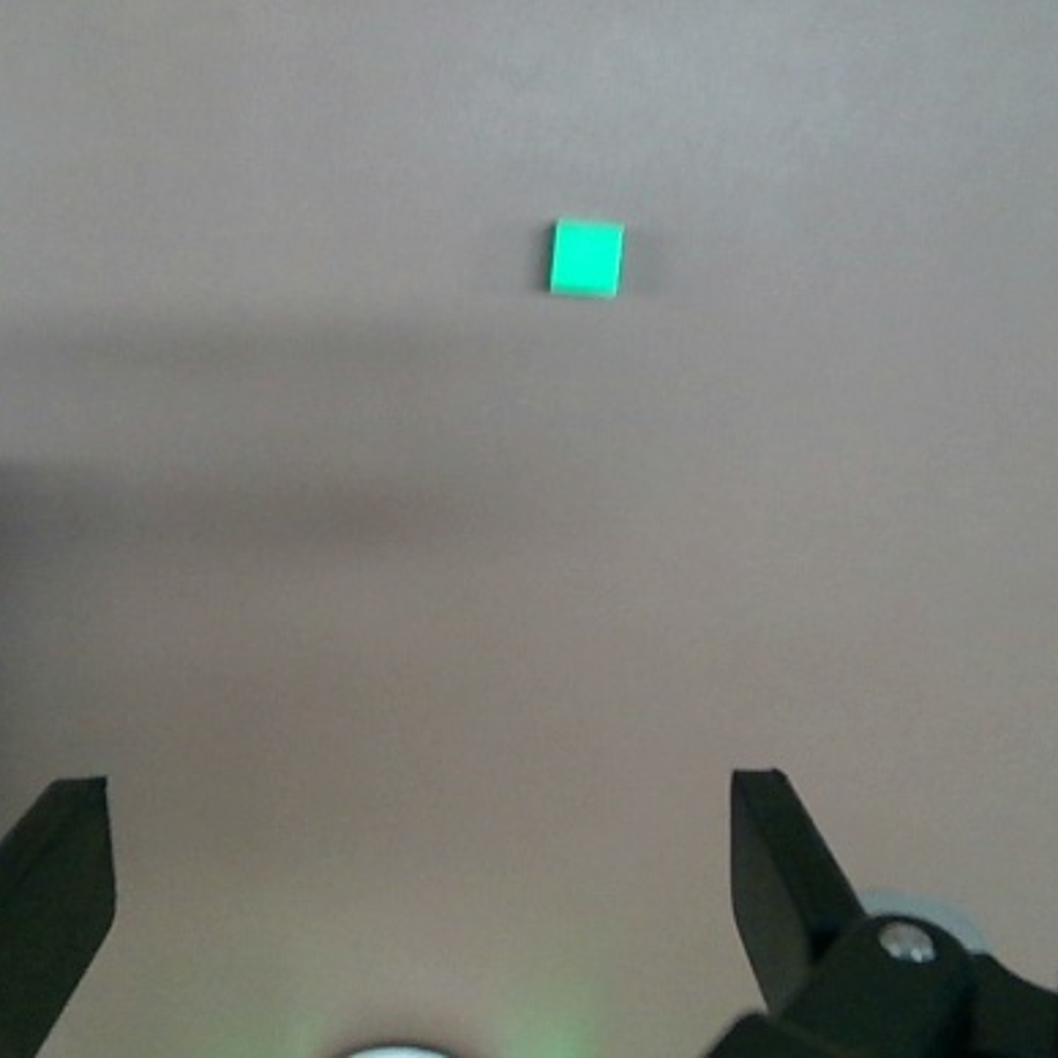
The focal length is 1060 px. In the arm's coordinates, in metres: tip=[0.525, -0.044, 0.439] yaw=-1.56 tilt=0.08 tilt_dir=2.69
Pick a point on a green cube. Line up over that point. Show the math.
Green cube: at (584, 246)
Going straight down, the gripper lands at: (492, 367)
Offset right in the picture ≈ 0.050 m
Offset up in the picture ≈ 0.067 m
Picture right, in the arm's axes = (cos(yaw), sin(yaw)) = (cos(-1.56), sin(-1.56)) = (0.011, -1.000)
Picture up, in the arm's axes = (-sin(yaw), cos(yaw)) = (1.000, 0.011)
Move = offset right × picture right + offset up × picture up = 0.050 × (0.011, -1.000) + 0.067 × (1.000, 0.011) = (0.068, -0.049) m
Goal = tip + move = (0.525, -0.044) + (0.068, -0.049) = (0.593, -0.093) m
Distance to move = √(0.068² + (-0.049)²) = 0.084 m
Lined up already (within 0.02 m)? 0.084 ≥ 0.02, so no
